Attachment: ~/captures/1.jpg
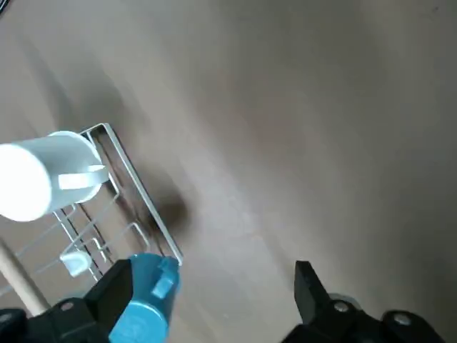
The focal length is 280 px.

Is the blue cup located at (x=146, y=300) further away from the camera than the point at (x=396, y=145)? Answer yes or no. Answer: No.
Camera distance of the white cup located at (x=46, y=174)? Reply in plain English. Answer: Looks like 22.0 cm.
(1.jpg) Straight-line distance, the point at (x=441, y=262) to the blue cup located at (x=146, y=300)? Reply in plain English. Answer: They're about 42.0 cm apart.
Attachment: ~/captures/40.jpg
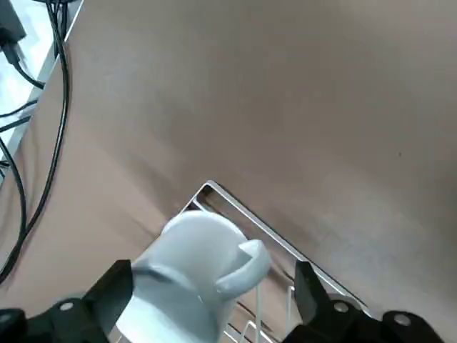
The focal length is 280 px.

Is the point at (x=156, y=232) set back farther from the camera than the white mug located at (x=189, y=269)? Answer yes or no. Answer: Yes.
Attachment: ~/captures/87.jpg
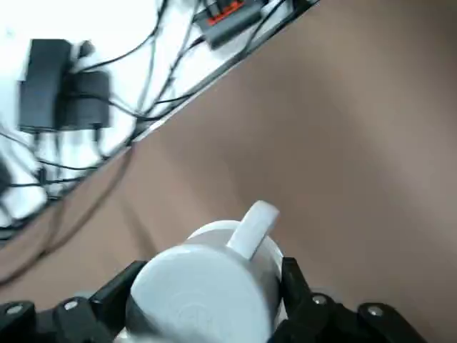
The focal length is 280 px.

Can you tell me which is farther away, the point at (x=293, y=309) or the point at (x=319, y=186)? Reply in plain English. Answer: The point at (x=319, y=186), I'd say.
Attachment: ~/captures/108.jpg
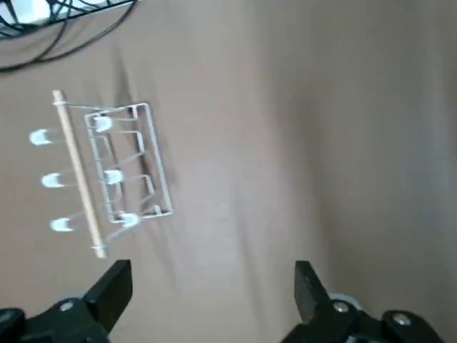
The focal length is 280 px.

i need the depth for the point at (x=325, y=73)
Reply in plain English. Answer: The point at (x=325, y=73) sits about 51.4 cm away.
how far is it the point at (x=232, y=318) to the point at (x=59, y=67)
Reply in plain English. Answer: Roughly 64.3 cm.
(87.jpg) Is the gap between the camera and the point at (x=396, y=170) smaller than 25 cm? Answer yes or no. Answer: No.
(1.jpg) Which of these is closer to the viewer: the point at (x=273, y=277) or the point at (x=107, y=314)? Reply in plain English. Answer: Going with the point at (x=107, y=314).
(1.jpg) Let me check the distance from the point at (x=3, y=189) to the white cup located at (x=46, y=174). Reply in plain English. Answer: It's about 4.1 cm.
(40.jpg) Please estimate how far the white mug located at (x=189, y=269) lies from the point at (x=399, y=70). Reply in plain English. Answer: The distance is about 24.9 cm.
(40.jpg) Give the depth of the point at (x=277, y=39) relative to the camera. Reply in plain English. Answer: Close to 26.2 cm.
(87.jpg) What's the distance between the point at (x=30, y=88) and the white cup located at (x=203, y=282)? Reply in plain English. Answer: approx 45.3 cm
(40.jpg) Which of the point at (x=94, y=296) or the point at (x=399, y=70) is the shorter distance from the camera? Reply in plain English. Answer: The point at (x=94, y=296) is in front.
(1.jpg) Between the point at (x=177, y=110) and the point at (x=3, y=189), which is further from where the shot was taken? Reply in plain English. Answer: The point at (x=177, y=110) is further away.
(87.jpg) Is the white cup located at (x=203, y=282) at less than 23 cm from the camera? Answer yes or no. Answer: Yes.
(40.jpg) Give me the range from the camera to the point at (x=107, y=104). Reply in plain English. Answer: 30.6 cm, roughly.
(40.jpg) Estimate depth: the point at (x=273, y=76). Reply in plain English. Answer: I'd estimate 26.9 cm.
